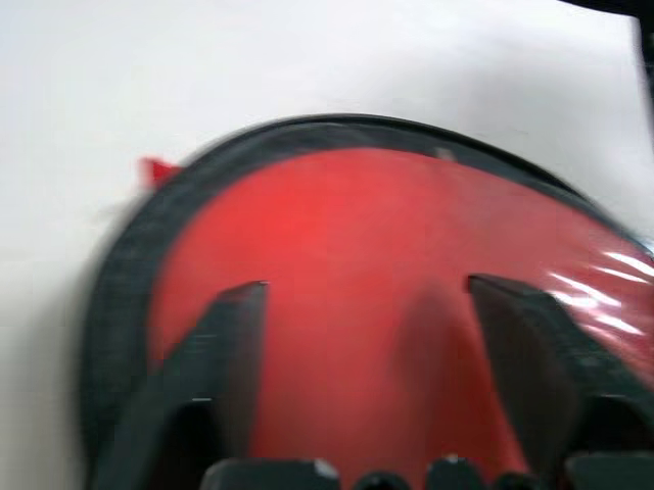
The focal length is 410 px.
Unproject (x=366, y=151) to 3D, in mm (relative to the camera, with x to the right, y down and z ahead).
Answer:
(15, -37, 153)

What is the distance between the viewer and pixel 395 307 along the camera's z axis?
0.110 metres

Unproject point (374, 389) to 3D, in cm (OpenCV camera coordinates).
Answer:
(1.2, 3.4, 9.6)

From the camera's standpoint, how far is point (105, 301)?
0.095 meters

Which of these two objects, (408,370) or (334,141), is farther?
(334,141)

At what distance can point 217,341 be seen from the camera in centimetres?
6.8

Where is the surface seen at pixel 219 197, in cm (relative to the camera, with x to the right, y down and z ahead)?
(-3.4, -1.6, 12.8)

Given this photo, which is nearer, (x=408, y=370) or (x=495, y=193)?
(x=408, y=370)

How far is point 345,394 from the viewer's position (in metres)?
0.094

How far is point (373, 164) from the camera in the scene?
0.492 ft

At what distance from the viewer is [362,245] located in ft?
0.405

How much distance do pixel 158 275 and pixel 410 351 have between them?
0.069 m

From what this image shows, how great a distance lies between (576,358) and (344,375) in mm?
50

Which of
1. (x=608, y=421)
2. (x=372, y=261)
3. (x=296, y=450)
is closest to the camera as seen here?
(x=608, y=421)

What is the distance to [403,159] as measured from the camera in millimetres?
154

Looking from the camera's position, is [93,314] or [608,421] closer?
[608,421]

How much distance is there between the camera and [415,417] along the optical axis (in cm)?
9.4

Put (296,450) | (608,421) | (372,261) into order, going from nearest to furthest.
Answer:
(608,421) → (296,450) → (372,261)

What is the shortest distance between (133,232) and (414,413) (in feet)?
0.290

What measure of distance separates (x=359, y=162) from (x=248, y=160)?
0.132 feet

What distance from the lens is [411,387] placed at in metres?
0.098

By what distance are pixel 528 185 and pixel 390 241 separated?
74mm

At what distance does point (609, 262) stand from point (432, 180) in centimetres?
6.9
